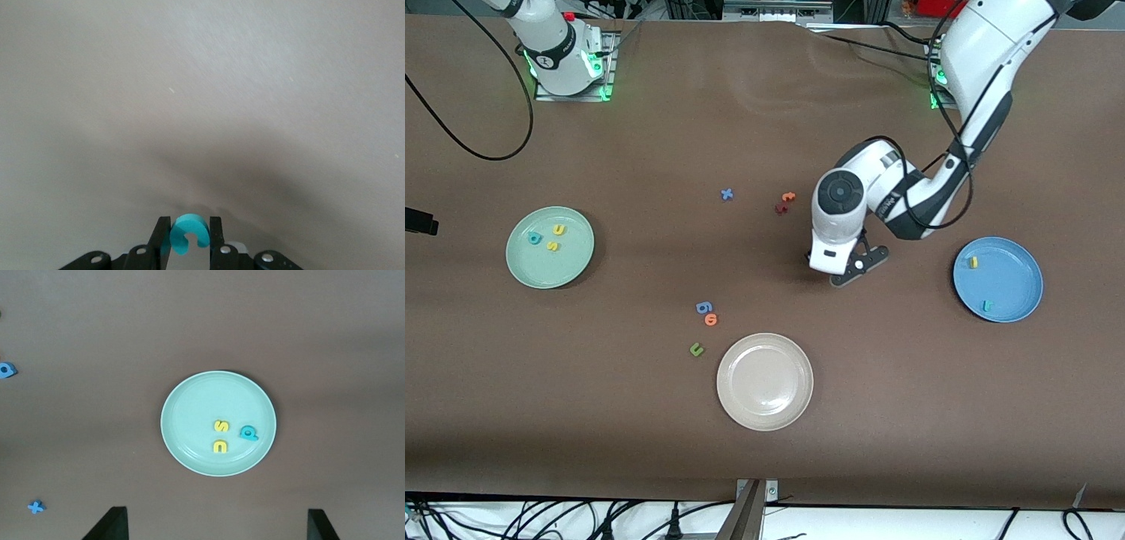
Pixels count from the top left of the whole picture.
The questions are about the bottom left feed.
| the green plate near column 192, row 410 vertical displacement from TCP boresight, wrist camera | 5 millimeters up |
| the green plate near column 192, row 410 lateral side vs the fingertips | Left |
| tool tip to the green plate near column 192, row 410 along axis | 378 millimeters |
